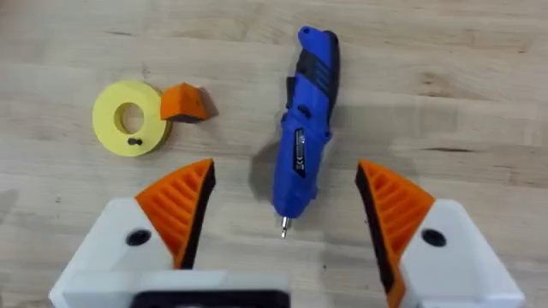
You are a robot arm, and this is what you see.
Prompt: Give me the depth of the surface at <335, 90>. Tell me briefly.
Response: Somewhere near 33.7 cm.

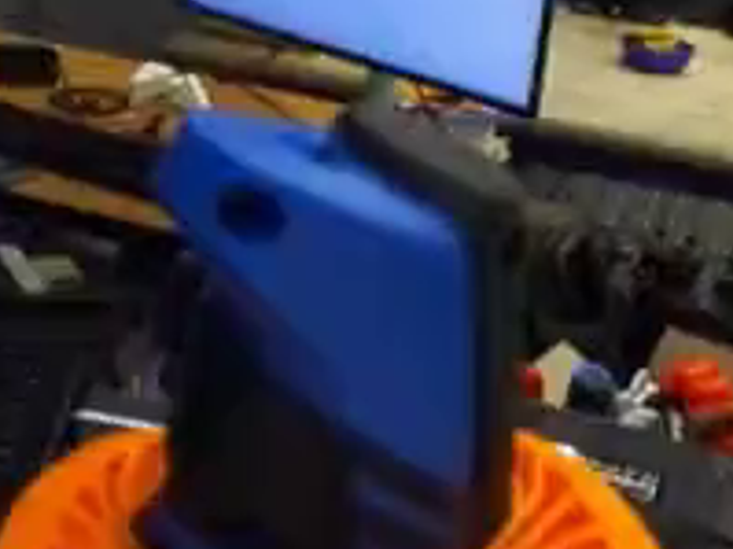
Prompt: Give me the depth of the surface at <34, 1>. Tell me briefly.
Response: Somewhere near 368.7 cm.

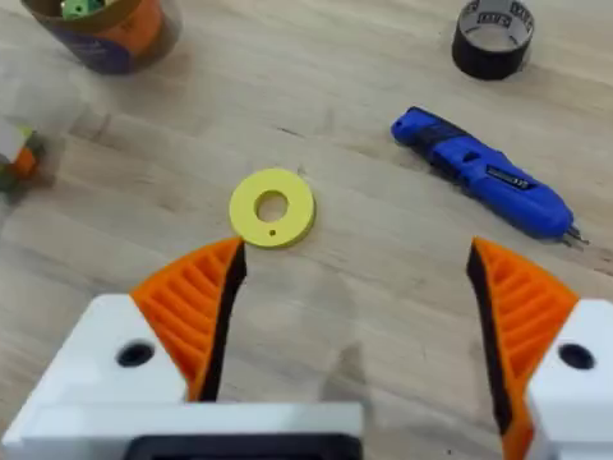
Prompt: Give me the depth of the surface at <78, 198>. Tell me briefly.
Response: Somewhere near 55.0 cm.

